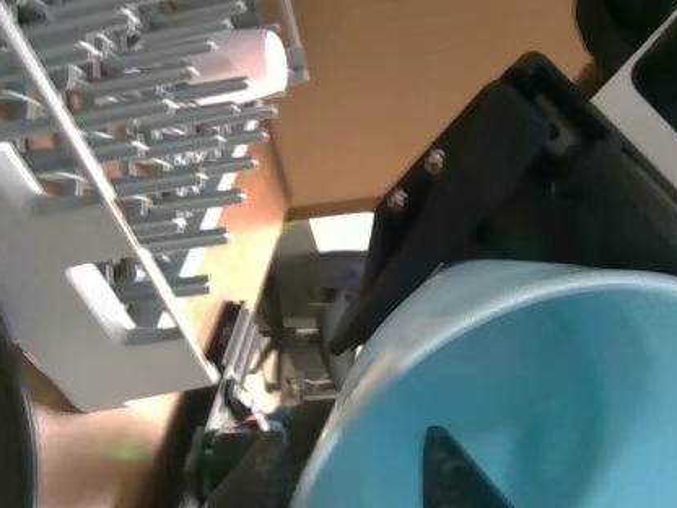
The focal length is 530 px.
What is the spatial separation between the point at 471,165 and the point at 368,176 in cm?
72.9

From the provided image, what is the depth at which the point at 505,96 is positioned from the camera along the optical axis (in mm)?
133

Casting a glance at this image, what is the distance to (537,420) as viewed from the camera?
0.452ft

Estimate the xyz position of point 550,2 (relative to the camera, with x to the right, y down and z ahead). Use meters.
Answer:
(0.274, -0.324, 0.673)

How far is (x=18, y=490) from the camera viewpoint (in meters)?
0.285

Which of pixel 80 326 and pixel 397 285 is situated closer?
pixel 397 285

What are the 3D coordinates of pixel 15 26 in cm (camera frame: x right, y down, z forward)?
(-12.2, -8.6, 20.6)

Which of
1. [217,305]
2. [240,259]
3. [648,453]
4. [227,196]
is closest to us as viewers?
[648,453]

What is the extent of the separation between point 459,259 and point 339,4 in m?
0.647

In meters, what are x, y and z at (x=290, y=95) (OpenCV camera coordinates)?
(-0.070, -0.233, 0.787)

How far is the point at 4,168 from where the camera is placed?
24.3 centimetres

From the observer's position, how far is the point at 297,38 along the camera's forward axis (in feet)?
2.281

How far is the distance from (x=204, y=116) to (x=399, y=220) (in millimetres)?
349

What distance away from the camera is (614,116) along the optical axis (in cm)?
14.6

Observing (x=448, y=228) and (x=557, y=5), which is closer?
(x=448, y=228)

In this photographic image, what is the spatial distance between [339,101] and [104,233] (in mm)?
580

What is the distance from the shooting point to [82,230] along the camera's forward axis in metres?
0.260

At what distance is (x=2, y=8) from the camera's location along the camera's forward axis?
0.201 metres

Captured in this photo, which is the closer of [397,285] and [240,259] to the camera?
[397,285]

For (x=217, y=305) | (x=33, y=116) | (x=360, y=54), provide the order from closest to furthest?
(x=33, y=116)
(x=217, y=305)
(x=360, y=54)

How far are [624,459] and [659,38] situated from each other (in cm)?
10.5

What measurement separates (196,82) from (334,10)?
0.902ft

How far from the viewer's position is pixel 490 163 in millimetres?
135
